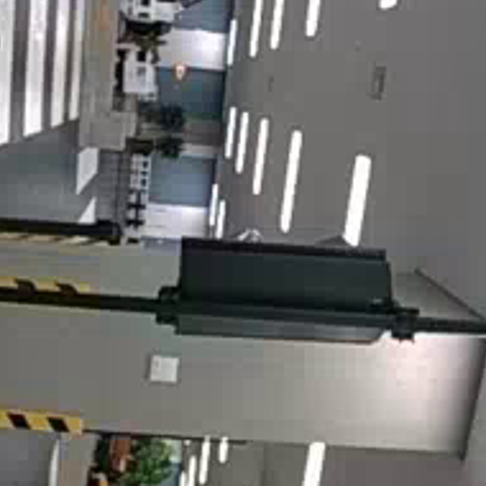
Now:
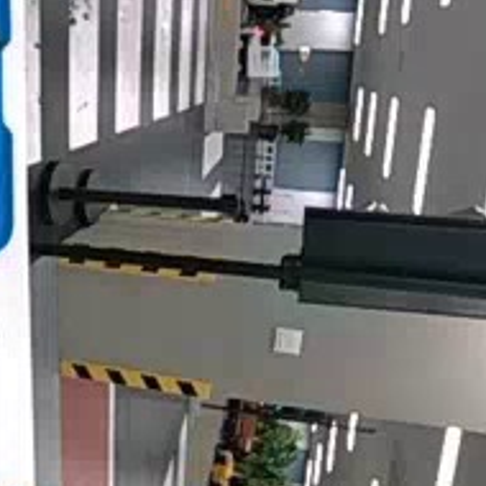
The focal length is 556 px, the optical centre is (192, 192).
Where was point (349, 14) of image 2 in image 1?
[222, 35]
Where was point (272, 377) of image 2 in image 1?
[147, 408]
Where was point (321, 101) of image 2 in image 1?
[195, 117]
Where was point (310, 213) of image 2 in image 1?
[187, 244]
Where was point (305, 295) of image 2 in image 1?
[182, 328]
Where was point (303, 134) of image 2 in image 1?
[177, 149]
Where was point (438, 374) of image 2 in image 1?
[307, 393]
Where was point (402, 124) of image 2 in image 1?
[271, 143]
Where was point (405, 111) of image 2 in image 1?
[274, 131]
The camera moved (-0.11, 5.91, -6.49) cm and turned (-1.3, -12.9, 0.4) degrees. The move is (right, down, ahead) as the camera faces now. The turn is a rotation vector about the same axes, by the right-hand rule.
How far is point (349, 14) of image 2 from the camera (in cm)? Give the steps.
Same point in image 1: (222, 35)
Lens distortion: small
Without the rotation = (222, 35) rotated by (1.3, 12.9, -0.4) degrees = (351, 14)
Parallax in x = 351 − 349 = 2 px, too small to triangulate
Estimated depth ≈ 1213.0 cm
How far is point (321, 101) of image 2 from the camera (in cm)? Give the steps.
Same point in image 1: (195, 117)
Lens distortion: small
Without the rotation = (195, 117) rotated by (1.3, 12.9, -0.4) degrees = (322, 101)
Parallax in x = 322 − 321 = 1 px, too small to triangulate
Estimated depth ≈ 1258.5 cm
